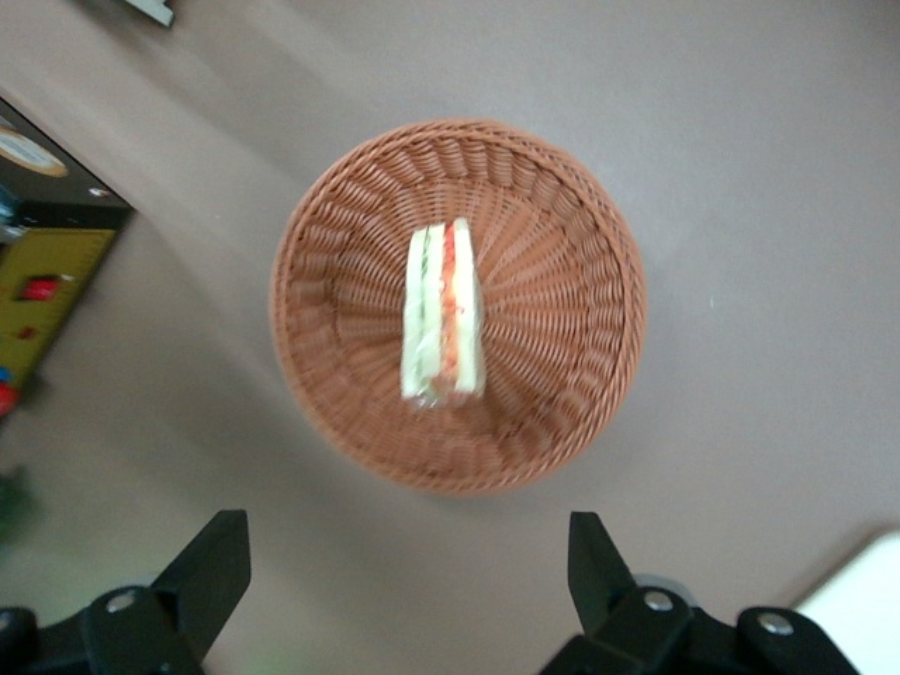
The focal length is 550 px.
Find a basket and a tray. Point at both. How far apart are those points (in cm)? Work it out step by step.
Basket: at (325, 255), depth ≈ 45.6 cm
Tray: at (865, 611), depth ≈ 48.0 cm
Offset in the image plane ≈ 56.3 cm
Depth offset = 48.0 − 45.6 = 2.4 cm
Distance = √(offset in the image plane² + depth offset²) = √(56.3² + 2.4²) = 56.4 cm
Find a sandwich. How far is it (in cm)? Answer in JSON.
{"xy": [445, 312], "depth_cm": 38.2}
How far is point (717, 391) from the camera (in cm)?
46.2
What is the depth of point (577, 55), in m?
0.425
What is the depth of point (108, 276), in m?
0.513
